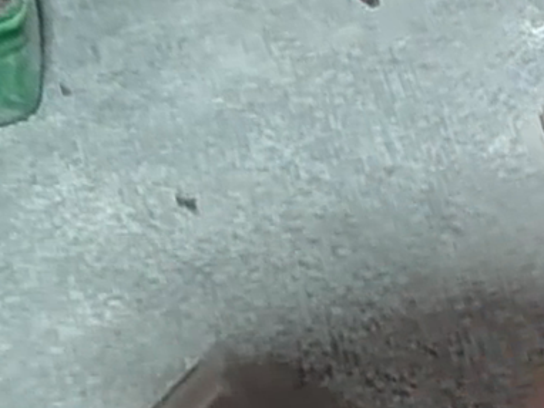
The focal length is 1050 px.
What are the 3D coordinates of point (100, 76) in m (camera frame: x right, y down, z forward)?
(-0.091, -0.068, 0.566)

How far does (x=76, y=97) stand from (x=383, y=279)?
197 millimetres

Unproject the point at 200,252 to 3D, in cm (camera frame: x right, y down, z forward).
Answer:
(-3.2, 2.2, 48.1)

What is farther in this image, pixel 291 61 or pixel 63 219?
pixel 291 61

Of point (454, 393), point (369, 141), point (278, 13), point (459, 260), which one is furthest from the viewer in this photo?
point (278, 13)

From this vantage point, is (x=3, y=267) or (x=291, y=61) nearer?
(x=3, y=267)

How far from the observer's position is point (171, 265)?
477mm

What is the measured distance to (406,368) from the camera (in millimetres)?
433

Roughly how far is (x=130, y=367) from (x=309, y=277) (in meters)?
0.085

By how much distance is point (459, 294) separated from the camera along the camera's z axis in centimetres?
45.6

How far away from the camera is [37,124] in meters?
0.545

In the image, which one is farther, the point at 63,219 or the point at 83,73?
the point at 83,73

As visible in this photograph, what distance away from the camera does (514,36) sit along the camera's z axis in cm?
57.3

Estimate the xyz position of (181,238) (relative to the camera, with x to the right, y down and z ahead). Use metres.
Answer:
(-0.041, 0.015, 0.488)

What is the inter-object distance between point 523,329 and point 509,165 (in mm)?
97

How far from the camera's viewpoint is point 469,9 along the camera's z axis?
0.590 m

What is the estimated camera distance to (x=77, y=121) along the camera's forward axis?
1.777ft

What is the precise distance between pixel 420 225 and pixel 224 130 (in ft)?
0.372

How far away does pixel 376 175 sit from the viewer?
506 millimetres

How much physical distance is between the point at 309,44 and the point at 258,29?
0.032m

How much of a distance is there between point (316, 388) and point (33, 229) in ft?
0.517

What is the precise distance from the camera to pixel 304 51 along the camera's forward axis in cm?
57.3

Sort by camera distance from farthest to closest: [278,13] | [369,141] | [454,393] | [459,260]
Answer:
[278,13]
[369,141]
[459,260]
[454,393]
